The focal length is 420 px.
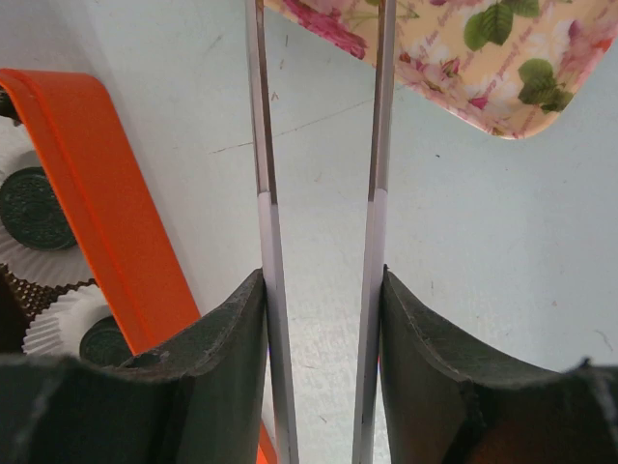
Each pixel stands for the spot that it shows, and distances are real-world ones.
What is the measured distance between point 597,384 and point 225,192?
0.705 feet

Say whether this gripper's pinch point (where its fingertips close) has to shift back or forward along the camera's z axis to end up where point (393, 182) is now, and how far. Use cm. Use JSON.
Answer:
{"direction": "forward", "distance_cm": 7.0}

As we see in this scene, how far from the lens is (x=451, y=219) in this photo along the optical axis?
222 mm

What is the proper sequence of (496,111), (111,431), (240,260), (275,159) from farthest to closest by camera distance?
(240,260)
(275,159)
(496,111)
(111,431)

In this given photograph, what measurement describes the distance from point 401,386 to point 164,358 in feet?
0.16

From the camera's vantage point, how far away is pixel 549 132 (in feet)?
0.66

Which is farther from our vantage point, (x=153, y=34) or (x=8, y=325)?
(x=8, y=325)

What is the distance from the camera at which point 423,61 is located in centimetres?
19.5

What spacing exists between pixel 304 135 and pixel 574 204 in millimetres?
146

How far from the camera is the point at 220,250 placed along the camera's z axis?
9.62 inches

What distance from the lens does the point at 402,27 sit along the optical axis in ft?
0.63

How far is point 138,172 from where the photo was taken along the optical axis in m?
0.23

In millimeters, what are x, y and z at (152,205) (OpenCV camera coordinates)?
(-88, -15, 238)

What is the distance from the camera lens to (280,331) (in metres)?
0.13

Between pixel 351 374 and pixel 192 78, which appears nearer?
pixel 192 78

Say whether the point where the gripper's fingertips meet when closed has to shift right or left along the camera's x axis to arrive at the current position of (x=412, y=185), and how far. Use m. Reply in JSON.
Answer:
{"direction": "right", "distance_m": 0.049}

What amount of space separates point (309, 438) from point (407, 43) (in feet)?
0.82

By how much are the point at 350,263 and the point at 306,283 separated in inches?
1.13

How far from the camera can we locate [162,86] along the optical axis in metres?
0.22

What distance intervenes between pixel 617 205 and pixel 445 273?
0.311ft

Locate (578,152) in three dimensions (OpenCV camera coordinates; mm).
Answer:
(136, -40, 202)

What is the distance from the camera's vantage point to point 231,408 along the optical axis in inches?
2.99

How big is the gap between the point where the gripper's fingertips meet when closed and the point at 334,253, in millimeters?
88

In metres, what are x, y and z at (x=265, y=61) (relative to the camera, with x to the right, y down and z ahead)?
(-0.022, -0.085, 0.208)

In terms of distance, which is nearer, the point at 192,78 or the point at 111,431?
the point at 111,431

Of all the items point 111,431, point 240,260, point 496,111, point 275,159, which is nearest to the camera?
point 111,431

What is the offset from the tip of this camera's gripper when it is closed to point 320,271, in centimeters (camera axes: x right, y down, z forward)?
(0.1, 0.6, 9.2)
